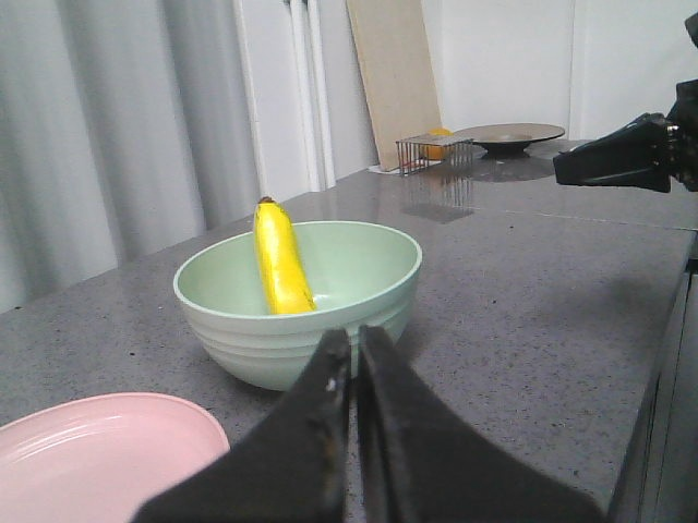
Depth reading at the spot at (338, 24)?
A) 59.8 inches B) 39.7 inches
B)

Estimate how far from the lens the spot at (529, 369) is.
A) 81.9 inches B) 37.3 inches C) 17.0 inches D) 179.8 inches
C)

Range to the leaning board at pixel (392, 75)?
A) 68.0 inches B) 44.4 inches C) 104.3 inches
B)

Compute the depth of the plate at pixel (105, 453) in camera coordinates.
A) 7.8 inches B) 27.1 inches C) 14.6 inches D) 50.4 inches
C)

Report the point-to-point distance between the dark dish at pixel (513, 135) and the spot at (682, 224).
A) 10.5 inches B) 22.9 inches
B)

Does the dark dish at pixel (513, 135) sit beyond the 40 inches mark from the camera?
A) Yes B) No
A)

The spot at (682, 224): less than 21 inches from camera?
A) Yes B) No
B)

